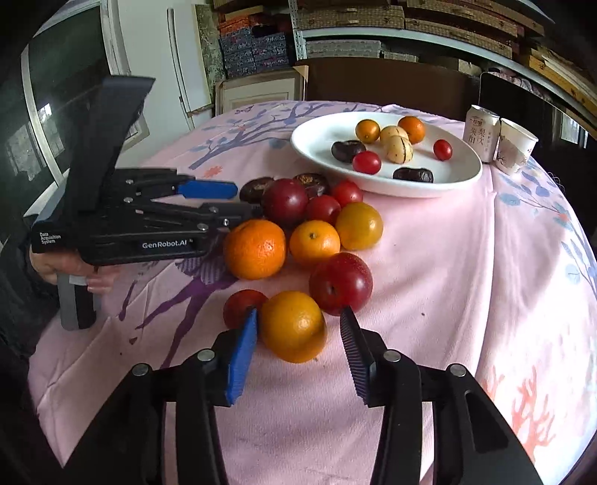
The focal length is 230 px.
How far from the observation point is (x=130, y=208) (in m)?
0.114

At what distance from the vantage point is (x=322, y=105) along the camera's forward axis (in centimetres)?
48.2

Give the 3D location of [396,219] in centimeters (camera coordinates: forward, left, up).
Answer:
(19.7, -8.8, 3.2)

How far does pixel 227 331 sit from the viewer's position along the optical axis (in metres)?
0.095

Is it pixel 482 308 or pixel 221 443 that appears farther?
pixel 482 308

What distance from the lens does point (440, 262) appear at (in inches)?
6.35

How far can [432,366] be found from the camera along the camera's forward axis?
0.360 feet

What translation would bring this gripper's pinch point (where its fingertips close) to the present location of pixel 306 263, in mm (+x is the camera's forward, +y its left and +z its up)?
(27, -3, 31)

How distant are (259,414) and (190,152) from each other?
1.454 ft

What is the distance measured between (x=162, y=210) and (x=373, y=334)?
138mm

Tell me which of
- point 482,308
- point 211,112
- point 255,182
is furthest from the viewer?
point 211,112

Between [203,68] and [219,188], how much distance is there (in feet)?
5.046

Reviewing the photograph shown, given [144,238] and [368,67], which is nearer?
[144,238]

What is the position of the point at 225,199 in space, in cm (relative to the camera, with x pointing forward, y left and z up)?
(21.7, 7.5, 5.5)

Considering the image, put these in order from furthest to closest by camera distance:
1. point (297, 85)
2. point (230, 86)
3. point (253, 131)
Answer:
point (230, 86) → point (297, 85) → point (253, 131)

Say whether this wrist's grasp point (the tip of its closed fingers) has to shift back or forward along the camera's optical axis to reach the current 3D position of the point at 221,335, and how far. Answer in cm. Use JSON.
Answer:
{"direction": "back", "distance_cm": 3.7}

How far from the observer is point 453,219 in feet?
0.626

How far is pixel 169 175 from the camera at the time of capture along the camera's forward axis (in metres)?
0.178

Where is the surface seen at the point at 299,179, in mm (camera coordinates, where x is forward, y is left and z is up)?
(218, 1, 74)

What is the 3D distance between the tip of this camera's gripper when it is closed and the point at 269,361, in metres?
0.035

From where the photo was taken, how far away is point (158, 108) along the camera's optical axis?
961 millimetres

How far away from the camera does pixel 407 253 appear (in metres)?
0.171

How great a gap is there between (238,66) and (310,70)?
22.85 inches

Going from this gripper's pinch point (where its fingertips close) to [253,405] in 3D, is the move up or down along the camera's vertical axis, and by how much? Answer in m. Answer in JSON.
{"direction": "down", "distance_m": 0.050}

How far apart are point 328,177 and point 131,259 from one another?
0.648 feet

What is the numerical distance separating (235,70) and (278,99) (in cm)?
51.5

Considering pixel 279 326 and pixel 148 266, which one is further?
pixel 148 266
